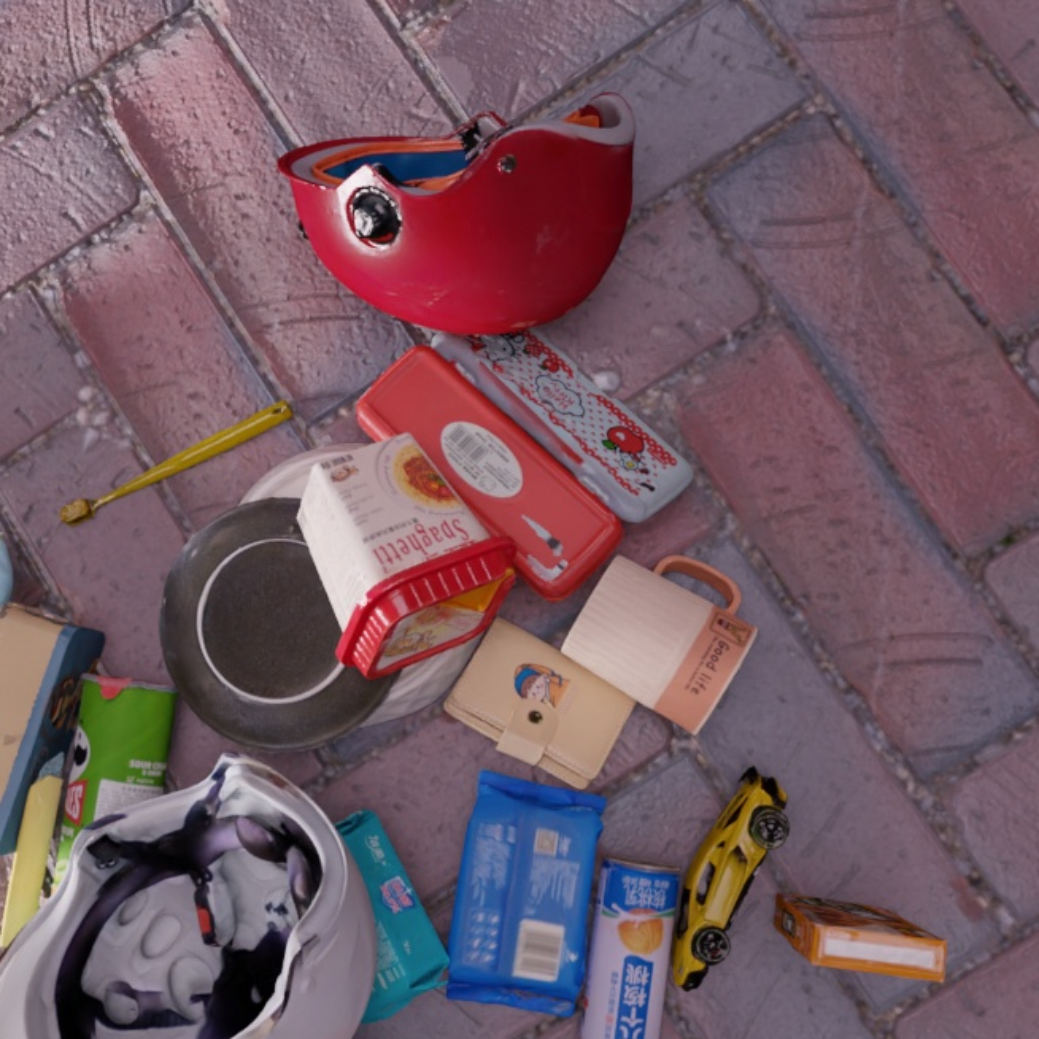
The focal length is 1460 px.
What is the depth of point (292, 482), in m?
1.016
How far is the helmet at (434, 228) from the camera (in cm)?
98.9
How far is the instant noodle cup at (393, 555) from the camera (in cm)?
95.1
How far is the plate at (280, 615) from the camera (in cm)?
100.6
